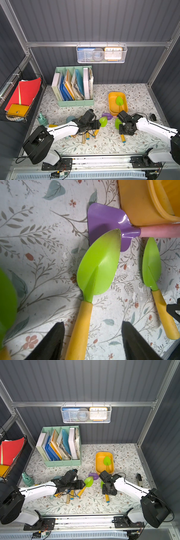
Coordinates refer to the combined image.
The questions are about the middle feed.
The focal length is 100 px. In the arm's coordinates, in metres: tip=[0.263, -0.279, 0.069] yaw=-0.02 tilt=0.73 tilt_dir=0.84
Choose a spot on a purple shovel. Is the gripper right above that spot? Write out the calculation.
Purple shovel: pixel (103, 220)
Going straight down, the gripper lands at: (72, 310)
Error right in the image ≈ 0.050 m
Error up in the image ≈ 0.130 m
Image right, in the arm's axes = (cos(yaw), sin(yaw)) = (cos(-0.02), sin(-0.02)) = (1.000, -0.020)
Image up, in the arm's axes = (-sin(yaw), cos(yaw)) = (0.020, 1.000)
Move = error right × image right + error up × image up = 0.050 × (1.000, -0.020) + 0.130 × (0.020, 1.000) = (0.053, 0.129) m
Goal = tip + move = (0.263, -0.279) + (0.053, 0.129) = (0.316, -0.150) m
Length of the move = √(0.053² + 0.129²) = 0.139 m
Lined up (within 0.02 m)? 0.139 ≥ 0.02, so no
